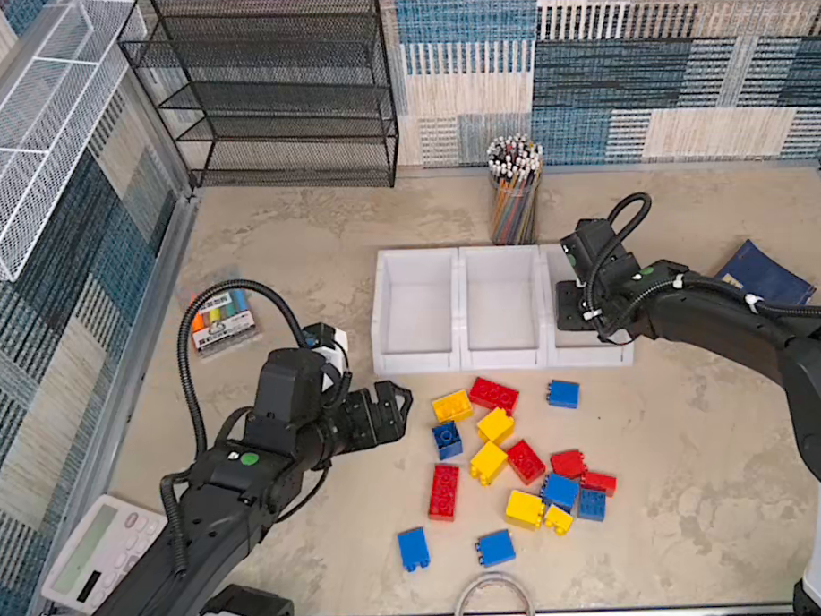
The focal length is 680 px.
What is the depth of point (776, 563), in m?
0.817
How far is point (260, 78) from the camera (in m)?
1.116
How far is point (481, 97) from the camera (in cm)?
115.1
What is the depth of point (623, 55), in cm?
109.4
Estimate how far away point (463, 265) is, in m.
1.007
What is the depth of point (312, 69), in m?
1.107
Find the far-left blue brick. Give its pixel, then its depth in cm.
(414, 548), 81.8 cm
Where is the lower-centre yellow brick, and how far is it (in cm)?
(491, 459), 87.1 cm
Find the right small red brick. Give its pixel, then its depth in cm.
(596, 480), 87.5 cm
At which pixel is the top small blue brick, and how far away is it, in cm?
(560, 394), 94.5 cm
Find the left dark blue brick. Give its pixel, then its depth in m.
(448, 437), 0.875 m
